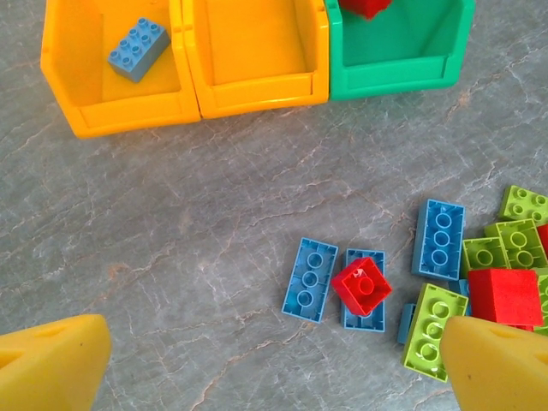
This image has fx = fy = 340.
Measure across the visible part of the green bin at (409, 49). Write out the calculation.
Actual size ≈ 12.1 cm
Edges: (330, 49), (465, 49)
Apparent size = 465 − 330 = 135 px
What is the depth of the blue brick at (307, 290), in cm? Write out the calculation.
Actual size ≈ 6.4 cm
Edges: (300, 317), (321, 242)
Apparent size = √((321 − 300)² + (317 − 242)²) = 78 px
Depth = focal length × actual size / apparent size = 340 × 6.4 / 78 = 27.9 cm
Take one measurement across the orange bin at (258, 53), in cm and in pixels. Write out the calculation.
Actual size ≈ 12.0 cm
Edges: (188, 59), (328, 59)
Apparent size = 328 − 188 = 140 px
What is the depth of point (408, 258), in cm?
29.9
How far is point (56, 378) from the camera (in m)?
0.072
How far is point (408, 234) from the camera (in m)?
0.305
